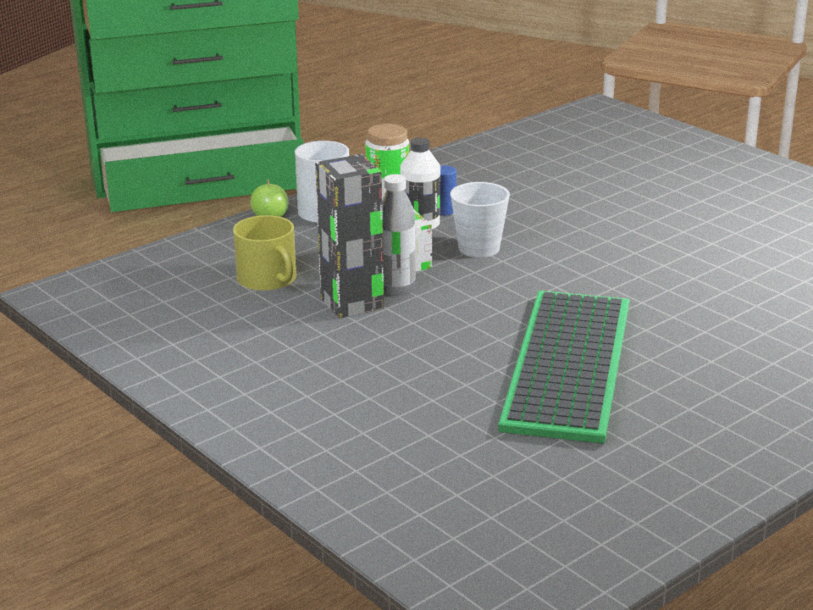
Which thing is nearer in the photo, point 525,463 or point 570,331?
point 525,463

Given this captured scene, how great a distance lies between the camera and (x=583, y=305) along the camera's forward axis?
2.007 meters

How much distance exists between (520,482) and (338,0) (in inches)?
168.39

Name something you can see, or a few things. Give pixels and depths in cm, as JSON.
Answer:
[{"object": "box", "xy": [350, 235], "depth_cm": 196.2}]

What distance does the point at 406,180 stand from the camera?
88.06 inches

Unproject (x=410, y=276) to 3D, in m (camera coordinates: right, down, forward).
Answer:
(0.005, -0.041, 2.068)

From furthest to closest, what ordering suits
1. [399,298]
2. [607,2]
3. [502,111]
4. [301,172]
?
[607,2] → [502,111] → [301,172] → [399,298]

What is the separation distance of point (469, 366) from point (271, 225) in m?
0.423

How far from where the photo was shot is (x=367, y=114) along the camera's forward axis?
4.633 m

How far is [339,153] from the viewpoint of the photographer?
7.613ft

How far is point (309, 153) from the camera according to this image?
7.621 ft

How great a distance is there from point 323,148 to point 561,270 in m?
0.459

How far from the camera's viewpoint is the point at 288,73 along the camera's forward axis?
404.6cm

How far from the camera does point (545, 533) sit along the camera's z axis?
157.7 centimetres

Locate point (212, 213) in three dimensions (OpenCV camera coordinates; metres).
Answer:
(-0.538, -0.255, 3.969)

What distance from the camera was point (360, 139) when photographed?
14.583 feet

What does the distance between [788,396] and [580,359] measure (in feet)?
0.878

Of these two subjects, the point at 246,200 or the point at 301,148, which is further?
the point at 246,200
